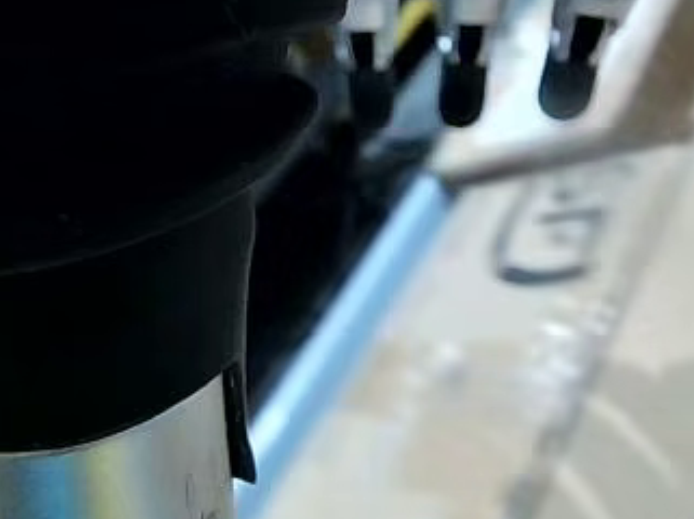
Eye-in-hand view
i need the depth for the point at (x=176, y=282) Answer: 78 millimetres
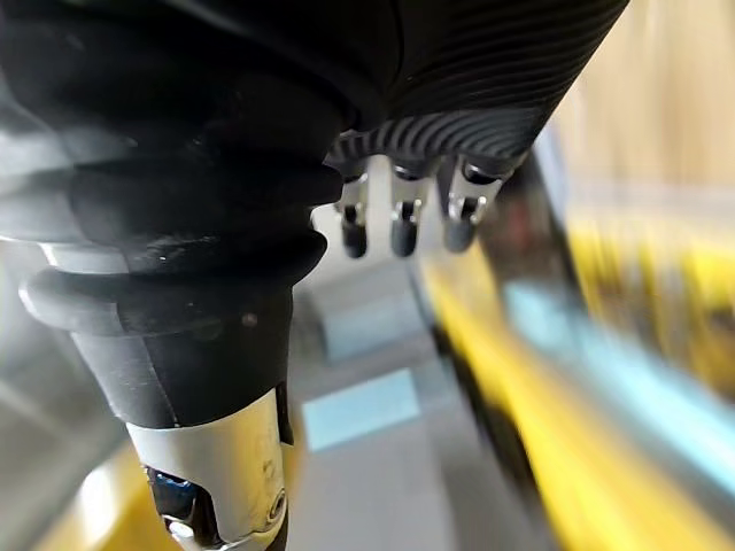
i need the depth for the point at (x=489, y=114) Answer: 91 millimetres
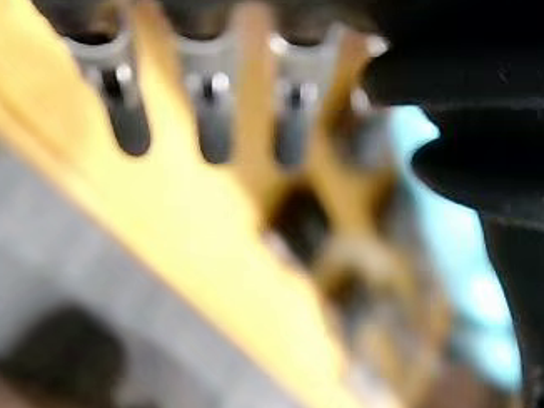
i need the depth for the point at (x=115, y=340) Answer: 830 millimetres
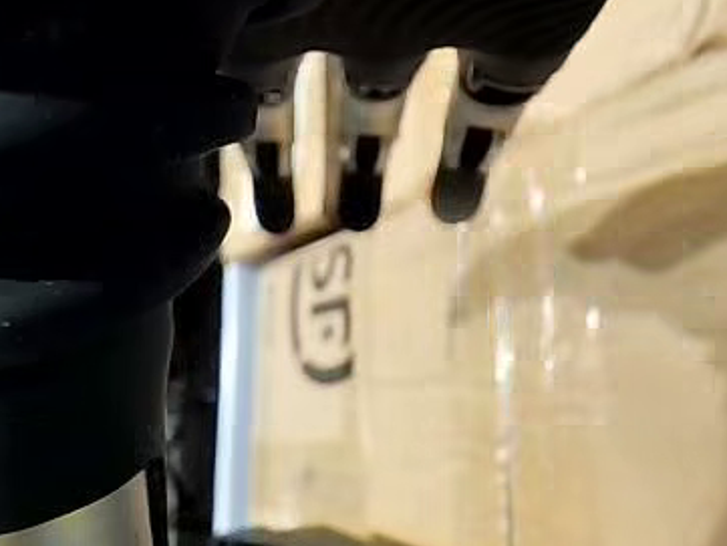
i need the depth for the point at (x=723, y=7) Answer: 192 millimetres
